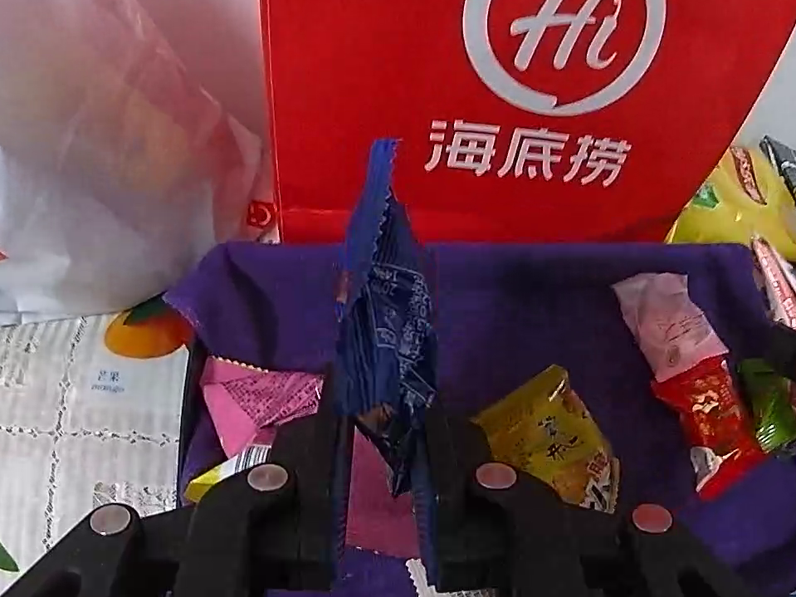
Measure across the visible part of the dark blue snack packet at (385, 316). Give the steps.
Real span ≈ 1.8 cm
Opposite edges: (340, 315), (432, 319)
Span in the image = √((432 - 340)² + (319 - 315)²) = 92 px
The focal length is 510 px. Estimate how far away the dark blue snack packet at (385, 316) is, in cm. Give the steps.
Depth = focal length × real span / span in the image = 510 × 1.8 / 92 = 10.0 cm
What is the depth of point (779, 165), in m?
0.36
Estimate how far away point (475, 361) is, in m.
0.24
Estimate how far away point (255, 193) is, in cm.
28.8
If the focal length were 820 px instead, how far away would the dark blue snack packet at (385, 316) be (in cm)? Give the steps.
Depth = focal length × real span / span in the image = 820 × 1.8 / 92 = 16.0 cm
